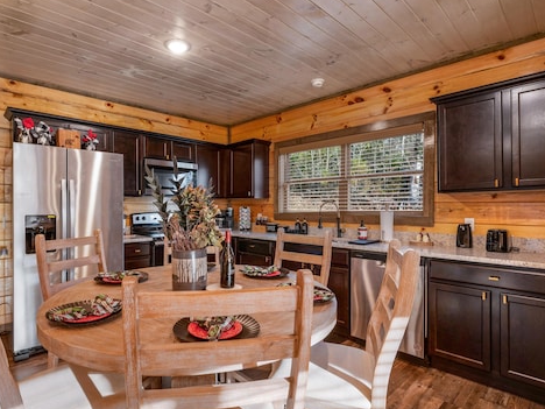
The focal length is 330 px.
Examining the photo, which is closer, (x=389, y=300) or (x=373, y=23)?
(x=389, y=300)

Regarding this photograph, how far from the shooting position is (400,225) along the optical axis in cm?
353

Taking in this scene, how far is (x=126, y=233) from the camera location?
13.0 feet

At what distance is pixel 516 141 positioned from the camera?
2.67 meters

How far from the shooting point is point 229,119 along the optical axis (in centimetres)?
500

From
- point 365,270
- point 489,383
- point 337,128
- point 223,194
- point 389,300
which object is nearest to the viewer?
point 389,300

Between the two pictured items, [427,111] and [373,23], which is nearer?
[373,23]

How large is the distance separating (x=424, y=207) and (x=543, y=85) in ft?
4.18

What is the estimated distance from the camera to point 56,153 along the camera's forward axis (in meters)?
2.76

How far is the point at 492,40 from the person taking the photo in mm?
2940

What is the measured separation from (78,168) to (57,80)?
3.86 feet

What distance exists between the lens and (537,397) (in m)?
2.34

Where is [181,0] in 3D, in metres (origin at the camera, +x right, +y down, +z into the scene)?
(-0.61, -1.33, 2.14)

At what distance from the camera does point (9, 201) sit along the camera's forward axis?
309 cm

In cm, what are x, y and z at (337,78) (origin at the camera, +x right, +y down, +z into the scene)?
(66, -132, 360)

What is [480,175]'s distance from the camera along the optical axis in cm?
283

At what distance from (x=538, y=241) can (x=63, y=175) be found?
157 inches

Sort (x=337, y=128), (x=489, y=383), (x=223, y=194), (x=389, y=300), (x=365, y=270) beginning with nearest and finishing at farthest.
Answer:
(x=389, y=300)
(x=489, y=383)
(x=365, y=270)
(x=337, y=128)
(x=223, y=194)

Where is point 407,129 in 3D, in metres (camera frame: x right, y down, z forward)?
(1.34, -0.75, 3.53)

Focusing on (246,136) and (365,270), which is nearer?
(365,270)

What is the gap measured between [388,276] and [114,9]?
7.88 feet

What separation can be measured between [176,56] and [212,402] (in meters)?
2.88

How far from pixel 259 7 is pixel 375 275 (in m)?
2.31
